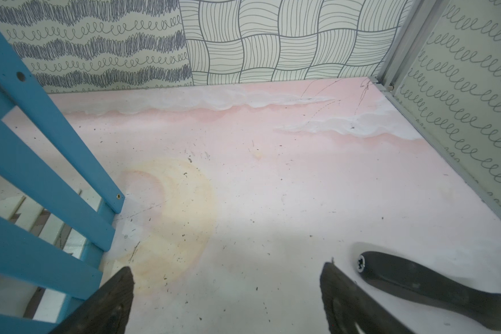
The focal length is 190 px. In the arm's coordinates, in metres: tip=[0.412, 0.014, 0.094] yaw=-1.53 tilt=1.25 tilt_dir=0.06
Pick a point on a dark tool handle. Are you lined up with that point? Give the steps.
Dark tool handle: pixel (393, 274)
Where the gripper would land if it went straight down: (230, 311)
Gap right in the image: about 0.121 m
Gap up in the image: about 0.017 m
Image right, in the arm's axes = (cos(yaw), sin(yaw)) = (cos(-1.53), sin(-1.53)) = (0.041, -0.999)
Image up, in the arm's axes = (-sin(yaw), cos(yaw)) = (0.999, 0.041)
Move = gap right * image right + gap up * image up = 0.121 * (0.041, -0.999) + 0.017 * (0.999, 0.041) = (0.022, -0.120) m
New position = tip + move = (0.412, 0.014) + (0.022, -0.120) = (0.434, -0.106) m
Length of the move = sqrt(0.022^2 + (-0.120)^2) = 0.122 m
Lined up (within 0.02 m)? 0.122 >= 0.02, so no
